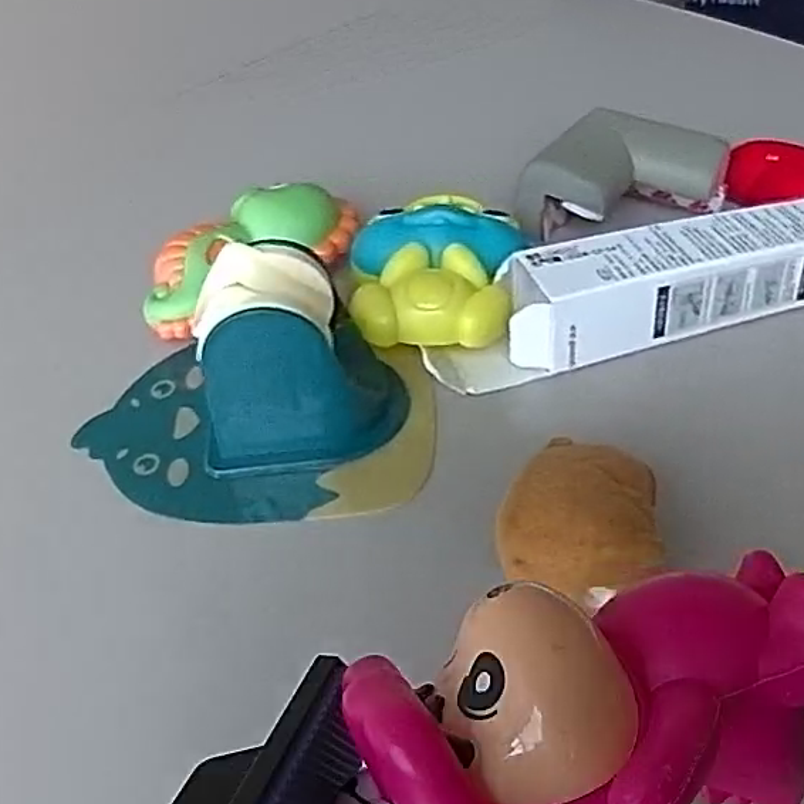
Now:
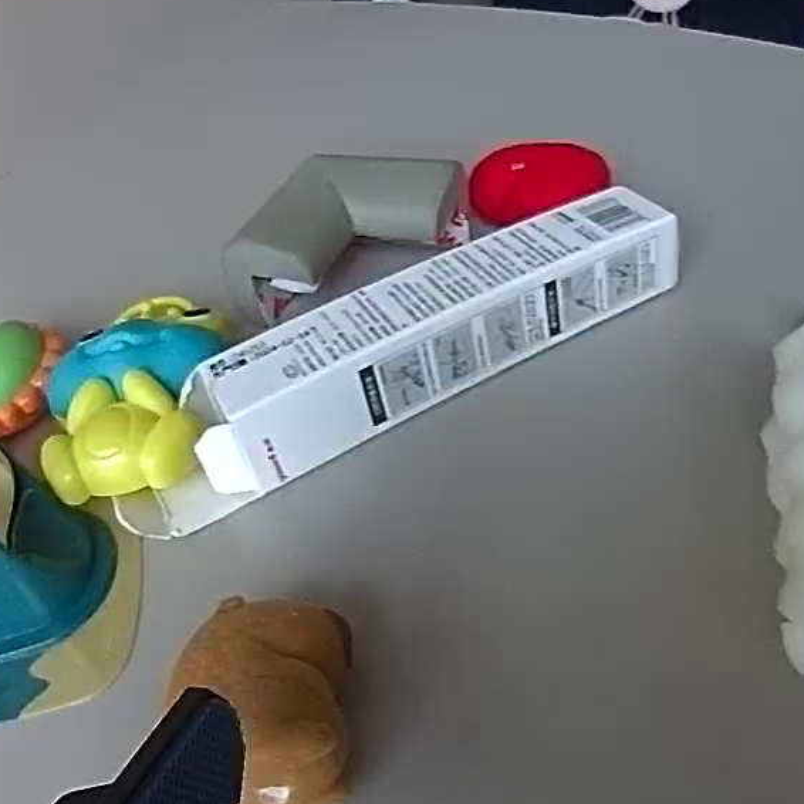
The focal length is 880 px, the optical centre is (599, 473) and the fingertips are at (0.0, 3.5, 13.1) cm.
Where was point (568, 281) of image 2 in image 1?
out of view
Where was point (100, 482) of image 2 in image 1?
[413, 330]
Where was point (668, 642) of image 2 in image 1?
out of view
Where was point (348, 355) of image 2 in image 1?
[653, 273]
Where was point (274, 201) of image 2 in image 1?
[567, 137]
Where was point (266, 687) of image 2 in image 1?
[618, 502]
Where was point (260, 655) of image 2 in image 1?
[604, 479]
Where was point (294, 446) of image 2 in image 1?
[591, 338]
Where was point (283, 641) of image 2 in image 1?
[619, 474]
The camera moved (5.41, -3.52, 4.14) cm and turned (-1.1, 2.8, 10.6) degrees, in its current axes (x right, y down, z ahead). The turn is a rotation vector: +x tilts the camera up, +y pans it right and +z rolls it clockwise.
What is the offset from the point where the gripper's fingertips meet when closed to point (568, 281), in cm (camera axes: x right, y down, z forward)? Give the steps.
Match in image 1: out of view, so can't triangulate
Depth by eye ≈ 23.9 cm
Right of the camera = (x − centre x) × depth ÷ focal length = (568 − 599) × 23.9 ÷ 880 = -0.8 cm
Down from the camera = (y − centre y) × depth ÷ focal length = (281 − 473) × 23.9 ÷ 880 = -5.2 cm
From the fingertips = (right, down, depth) − fingertips = (-0.8, -5.2, 23.9) − (0.0, 3.5, 13.1) = (-0.8, -8.7, 10.8) cm
Between the fingers? no
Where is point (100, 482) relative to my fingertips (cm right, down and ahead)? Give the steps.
Match in image 1: (413, 330)
Lens distortion: too large to triangulate
Depth by eye ≈ 19.2 cm
Right of the camera ≈ -12.3 cm
Down from the camera ≈ 0.2 cm
From the fingertips = (right, down, depth) − fingertips = (-12.3, 0.2, 19.2) − (0.0, 3.5, 13.1) = (-12.3, -3.3, 6.1) cm
Between the fingers? no
